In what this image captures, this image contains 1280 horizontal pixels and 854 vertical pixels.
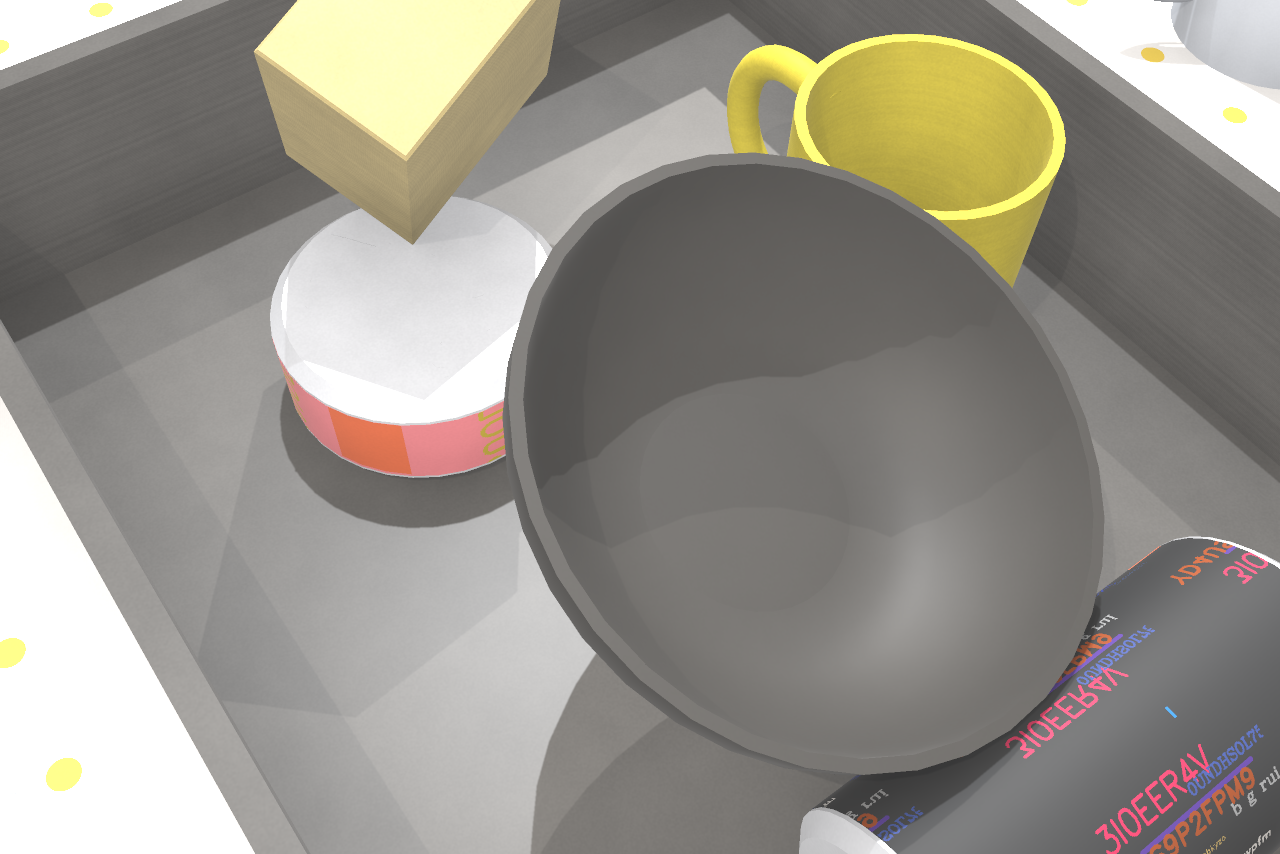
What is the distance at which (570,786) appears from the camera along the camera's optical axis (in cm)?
32.5

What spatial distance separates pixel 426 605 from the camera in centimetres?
35.2

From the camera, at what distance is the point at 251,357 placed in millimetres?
399

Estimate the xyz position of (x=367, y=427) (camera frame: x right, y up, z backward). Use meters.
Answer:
(-0.074, 0.000, -0.353)

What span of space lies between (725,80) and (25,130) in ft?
0.771

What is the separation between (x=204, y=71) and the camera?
39.6 centimetres

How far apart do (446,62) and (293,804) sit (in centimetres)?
18.6

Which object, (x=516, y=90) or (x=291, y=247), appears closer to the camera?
(x=516, y=90)

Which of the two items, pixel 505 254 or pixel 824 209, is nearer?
pixel 824 209

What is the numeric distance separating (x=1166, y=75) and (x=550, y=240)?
0.244 m

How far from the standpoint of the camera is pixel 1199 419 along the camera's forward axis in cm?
39.4

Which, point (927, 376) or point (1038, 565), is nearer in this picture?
point (1038, 565)

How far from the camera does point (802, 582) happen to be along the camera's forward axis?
0.308m

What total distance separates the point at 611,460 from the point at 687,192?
0.209 feet

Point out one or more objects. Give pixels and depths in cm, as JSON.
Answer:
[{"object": "can", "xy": [406, 336], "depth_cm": 36.1}]

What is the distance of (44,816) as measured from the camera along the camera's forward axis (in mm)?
1005

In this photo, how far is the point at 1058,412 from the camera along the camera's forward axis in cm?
30.7

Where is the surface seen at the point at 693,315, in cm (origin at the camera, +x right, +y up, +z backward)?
(1.3, 2.7, -31.9)
